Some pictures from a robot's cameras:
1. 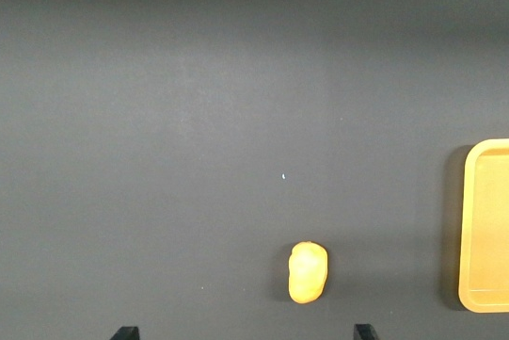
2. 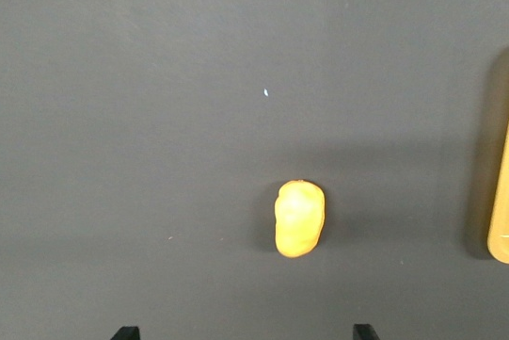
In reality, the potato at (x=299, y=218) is 57 mm wide.
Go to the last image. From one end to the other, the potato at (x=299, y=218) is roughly 90 mm.
